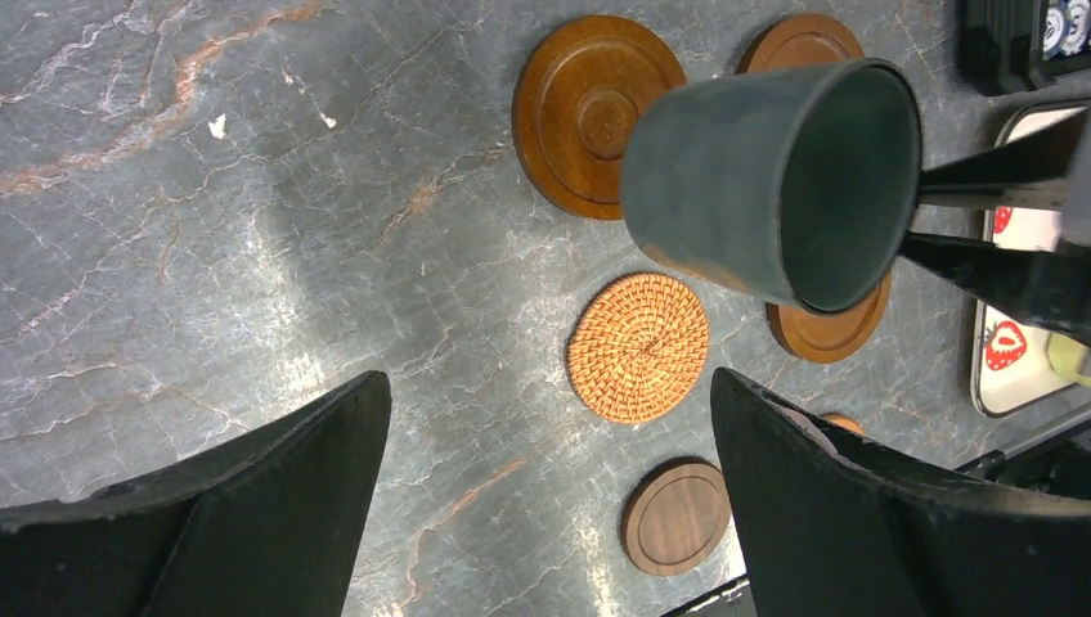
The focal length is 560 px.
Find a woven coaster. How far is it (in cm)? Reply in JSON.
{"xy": [638, 346], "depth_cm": 35.1}
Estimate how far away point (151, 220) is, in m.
0.249
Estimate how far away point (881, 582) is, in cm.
7.2
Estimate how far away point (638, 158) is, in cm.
23.7
